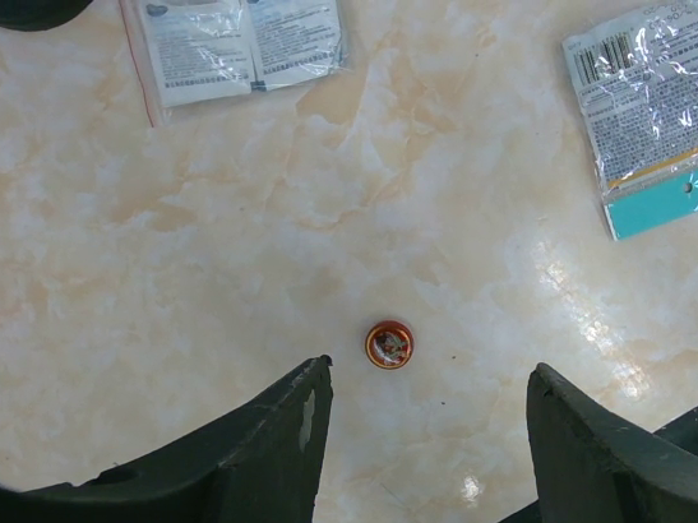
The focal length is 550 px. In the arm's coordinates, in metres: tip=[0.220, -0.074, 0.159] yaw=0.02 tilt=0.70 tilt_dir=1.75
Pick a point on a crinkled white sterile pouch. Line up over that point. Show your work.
Crinkled white sterile pouch: pixel (221, 50)
Spot straight below the gripper: (462, 294)
Offset right in the picture ≈ -0.118 m
Offset up in the picture ≈ 0.121 m
Picture right, in the arm's axes = (cos(yaw), sin(yaw)) = (cos(0.02), sin(0.02)) = (1.000, 0.020)
Picture up, in the arm's axes = (-sin(yaw), cos(yaw)) = (-0.020, 1.000)
Move = offset right × picture right + offset up × picture up = -0.118 × (1.000, 0.020) + 0.121 × (-0.020, 1.000) = (-0.120, 0.119) m
Goal = tip + move = (0.220, -0.074) + (-0.120, 0.119) = (0.100, 0.045) m
Distance to move = √((-0.120)² + 0.119²) = 0.169 m
Lined up to begin with (within 0.02 m)? 0.169 ≥ 0.02, so no
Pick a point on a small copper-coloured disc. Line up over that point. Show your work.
Small copper-coloured disc: pixel (389, 343)
Spot straight below the gripper: (462, 294)
Offset right in the picture ≈ -0.039 m
Offset up in the picture ≈ -0.026 m
Picture right, in the arm's axes = (cos(yaw), sin(yaw)) = (cos(0.02), sin(0.02)) = (1.000, 0.020)
Picture up, in the arm's axes = (-sin(yaw), cos(yaw)) = (-0.020, 1.000)
Move = offset right × picture right + offset up × picture up = -0.039 × (1.000, 0.020) + (-0.026) × (-0.020, 1.000) = (-0.038, -0.027) m
Goal = tip + move = (0.220, -0.074) + (-0.038, -0.027) = (0.182, -0.101) m
Distance to move = √((-0.038)² + (-0.027)²) = 0.047 m
Lined up to begin with (within 0.02 m)? 0.047 ≥ 0.02, so no
